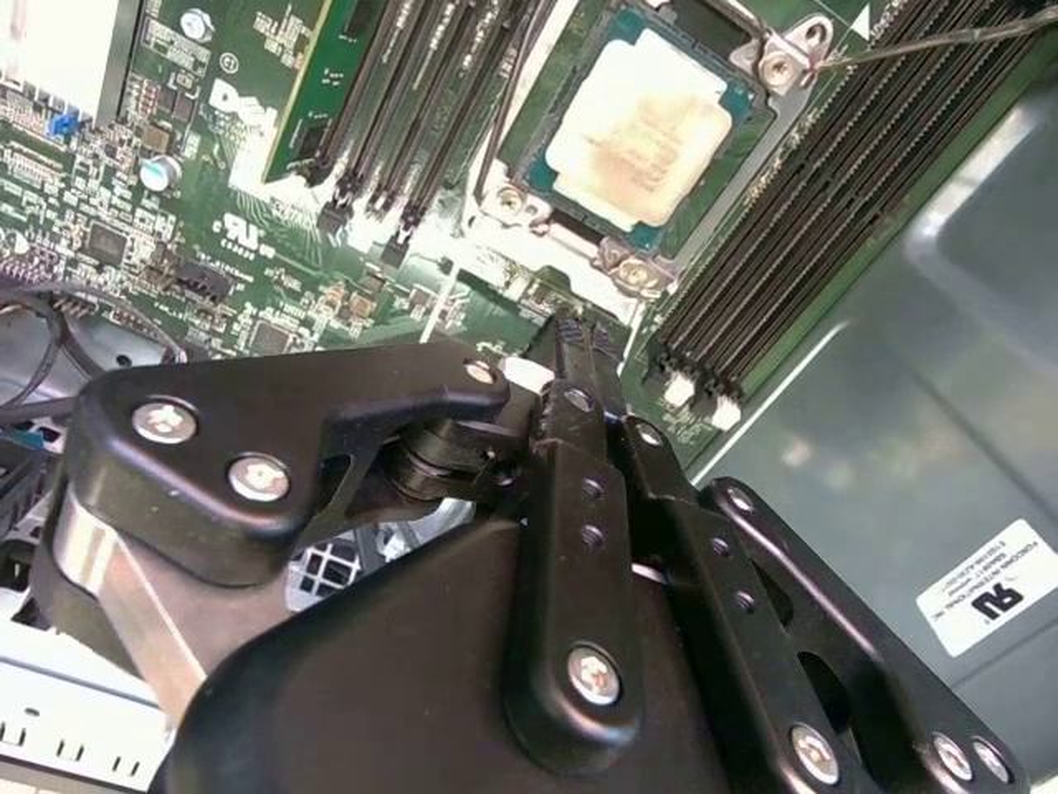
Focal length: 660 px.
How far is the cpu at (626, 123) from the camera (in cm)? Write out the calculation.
Real span ~ 4.4 cm
Opposite edges: (575, 93), (704, 170)
Span in pixels = sqrt((704 - 575)**2 + (170 - 93)**2) = 150 px
Depth = focal length * real span / span in pixels = 660 * 4.4 / 150 = 19.4 cm
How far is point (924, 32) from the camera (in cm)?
17.7
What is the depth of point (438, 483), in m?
0.112
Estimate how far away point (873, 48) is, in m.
0.180
